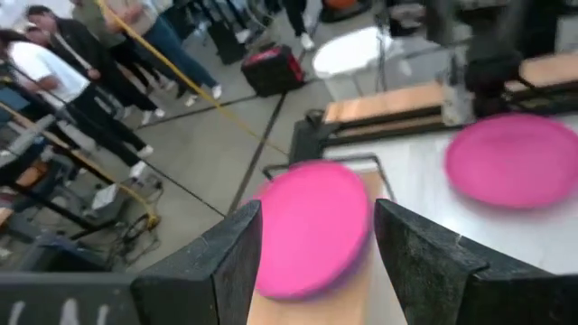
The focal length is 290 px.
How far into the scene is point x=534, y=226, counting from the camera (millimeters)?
418 mm
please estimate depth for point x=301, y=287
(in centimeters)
31.0 cm
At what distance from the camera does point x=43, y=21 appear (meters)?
2.942 m
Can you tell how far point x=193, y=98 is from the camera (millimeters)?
3699 mm
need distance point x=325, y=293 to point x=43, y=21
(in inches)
157.4 in
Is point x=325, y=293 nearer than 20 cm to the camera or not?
No
